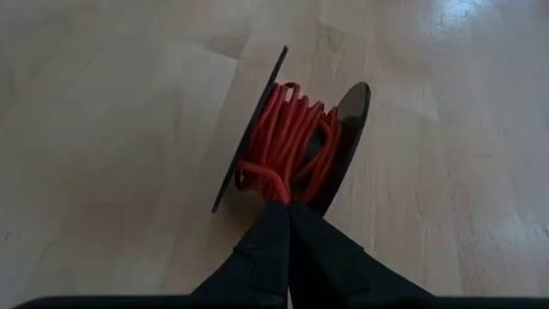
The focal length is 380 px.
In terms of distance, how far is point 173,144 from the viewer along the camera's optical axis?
0.171 metres

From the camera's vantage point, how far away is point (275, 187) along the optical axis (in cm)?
13.7

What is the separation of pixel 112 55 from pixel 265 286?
16.9 cm

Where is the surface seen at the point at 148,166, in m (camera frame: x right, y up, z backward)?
(-0.054, -0.005, -0.160)

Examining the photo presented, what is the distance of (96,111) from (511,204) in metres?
0.222

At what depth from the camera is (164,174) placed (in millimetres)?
160

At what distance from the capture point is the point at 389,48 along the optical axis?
0.273 meters

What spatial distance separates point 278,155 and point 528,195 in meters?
0.168

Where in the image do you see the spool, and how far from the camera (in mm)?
(294, 151), 142 mm

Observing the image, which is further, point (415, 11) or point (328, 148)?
point (415, 11)

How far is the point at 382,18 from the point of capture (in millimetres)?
294

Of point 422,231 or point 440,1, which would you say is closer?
point 422,231

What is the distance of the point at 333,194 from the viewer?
0.137 m

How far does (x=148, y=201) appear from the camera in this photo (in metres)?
0.151

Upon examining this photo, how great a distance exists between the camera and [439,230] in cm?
19.0

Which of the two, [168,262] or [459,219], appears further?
[459,219]

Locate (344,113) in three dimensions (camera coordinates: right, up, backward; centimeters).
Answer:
(2.7, 1.6, -15.4)

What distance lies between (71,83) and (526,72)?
1.076ft
